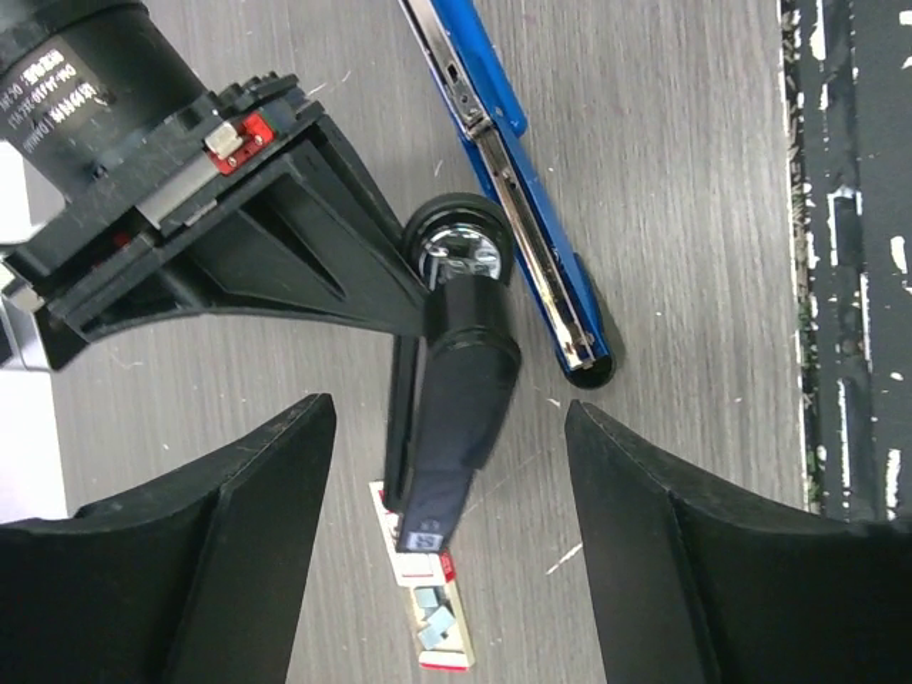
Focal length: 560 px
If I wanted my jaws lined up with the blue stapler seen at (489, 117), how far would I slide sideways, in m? right: 0.018m
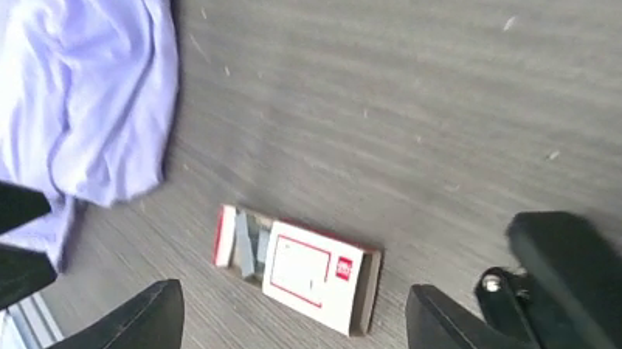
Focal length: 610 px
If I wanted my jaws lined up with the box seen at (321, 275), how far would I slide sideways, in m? right: 0.011m
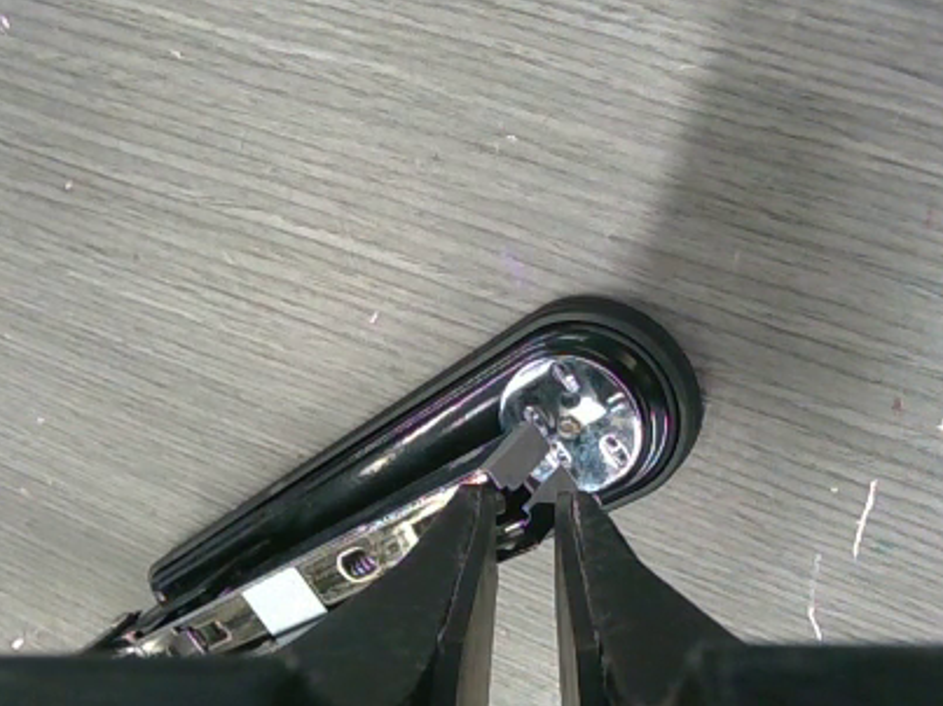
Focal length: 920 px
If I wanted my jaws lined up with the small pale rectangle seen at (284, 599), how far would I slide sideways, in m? left: 0.050m
